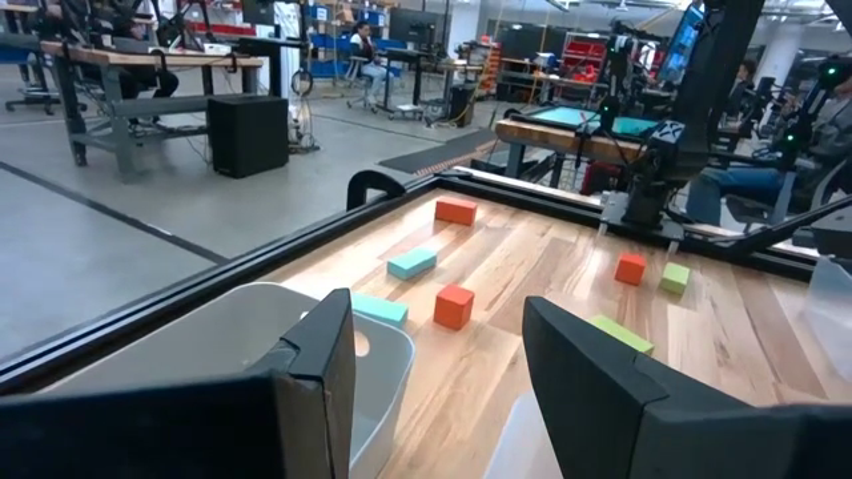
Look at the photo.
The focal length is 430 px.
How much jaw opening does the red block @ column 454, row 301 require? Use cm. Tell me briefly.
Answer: The red block @ column 454, row 301 is roughly 3.6 cm across.
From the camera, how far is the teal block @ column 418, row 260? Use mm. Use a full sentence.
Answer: The estimated depth of the teal block @ column 418, row 260 from the camera is 515 mm.
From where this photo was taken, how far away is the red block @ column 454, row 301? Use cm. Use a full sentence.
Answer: The camera is separated from the red block @ column 454, row 301 by 41.4 cm.
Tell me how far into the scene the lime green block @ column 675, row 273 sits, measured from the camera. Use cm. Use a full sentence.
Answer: From where the picture was taken, the lime green block @ column 675, row 273 is about 56.3 cm away.
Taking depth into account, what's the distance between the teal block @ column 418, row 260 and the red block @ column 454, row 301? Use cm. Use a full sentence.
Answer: A straight line from the teal block @ column 418, row 260 to the red block @ column 454, row 301 would be 11.3 cm long.
